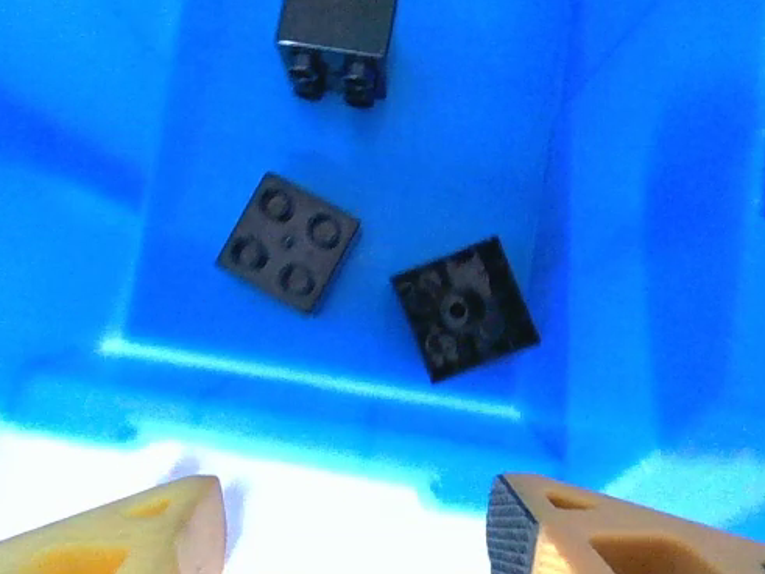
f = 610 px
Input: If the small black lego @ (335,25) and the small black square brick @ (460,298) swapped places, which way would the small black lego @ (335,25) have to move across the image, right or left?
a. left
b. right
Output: b
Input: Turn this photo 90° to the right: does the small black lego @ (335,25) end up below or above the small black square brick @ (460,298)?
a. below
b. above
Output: b
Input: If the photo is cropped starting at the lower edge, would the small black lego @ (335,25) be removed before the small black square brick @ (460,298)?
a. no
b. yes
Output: a
